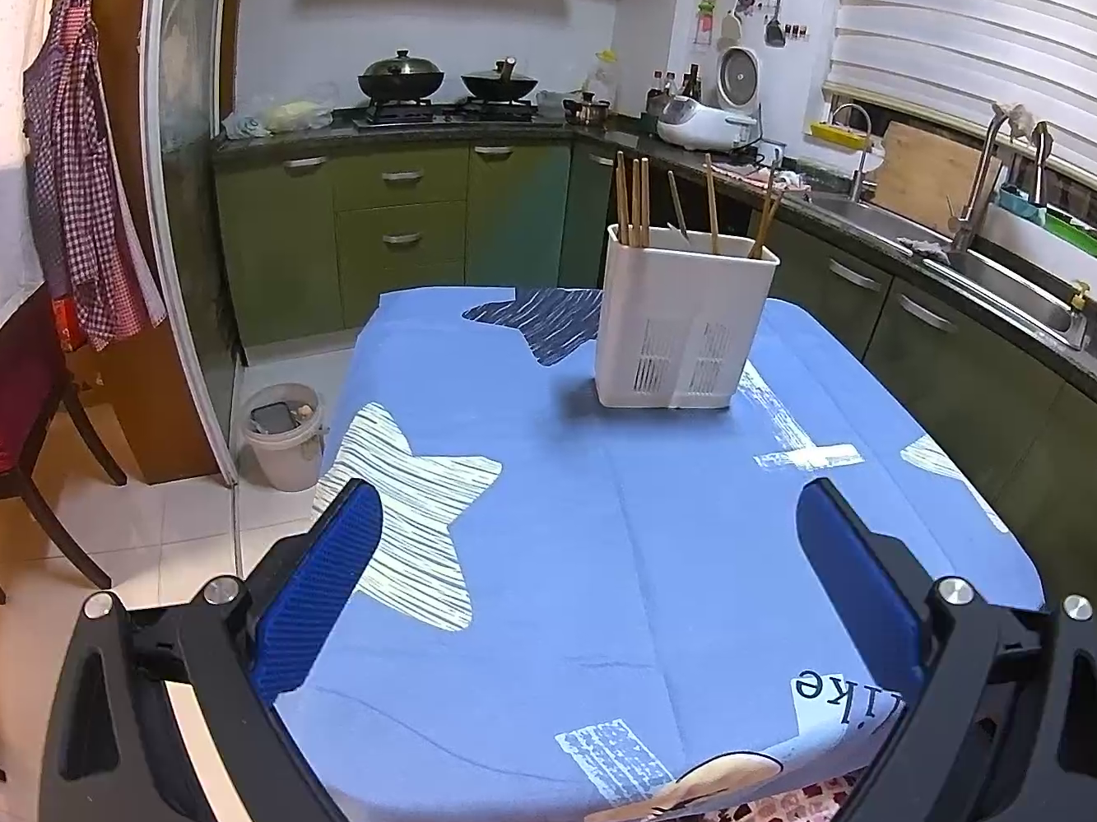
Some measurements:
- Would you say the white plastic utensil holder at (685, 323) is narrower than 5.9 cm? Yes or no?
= no
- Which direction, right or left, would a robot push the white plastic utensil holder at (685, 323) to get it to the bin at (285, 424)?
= left
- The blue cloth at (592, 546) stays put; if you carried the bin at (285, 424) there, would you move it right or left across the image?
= right
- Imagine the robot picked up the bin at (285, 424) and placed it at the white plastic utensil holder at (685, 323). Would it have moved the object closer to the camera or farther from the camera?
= closer
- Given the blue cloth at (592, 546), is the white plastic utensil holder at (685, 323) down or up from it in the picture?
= up
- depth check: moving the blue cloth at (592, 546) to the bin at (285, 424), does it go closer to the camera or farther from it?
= farther
